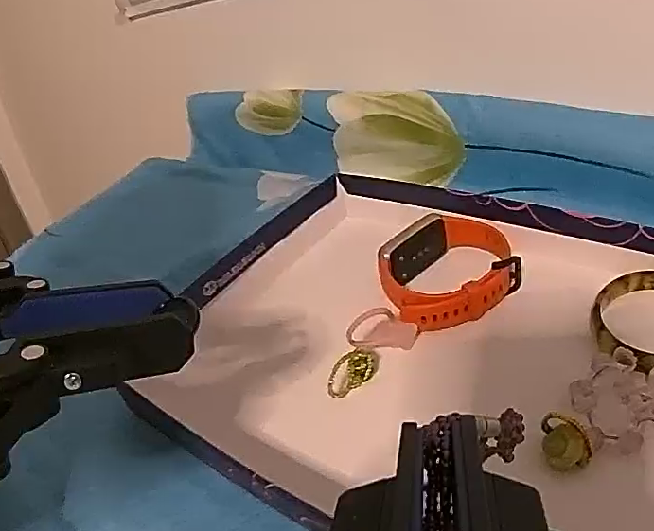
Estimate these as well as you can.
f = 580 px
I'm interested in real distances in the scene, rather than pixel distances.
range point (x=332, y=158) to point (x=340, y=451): 11.8 inches
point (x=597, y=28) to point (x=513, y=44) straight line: 2.3 inches
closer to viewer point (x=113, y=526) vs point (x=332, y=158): point (x=113, y=526)
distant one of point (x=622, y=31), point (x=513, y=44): point (x=513, y=44)
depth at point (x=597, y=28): 11.7 inches
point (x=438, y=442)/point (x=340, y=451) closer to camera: point (x=438, y=442)
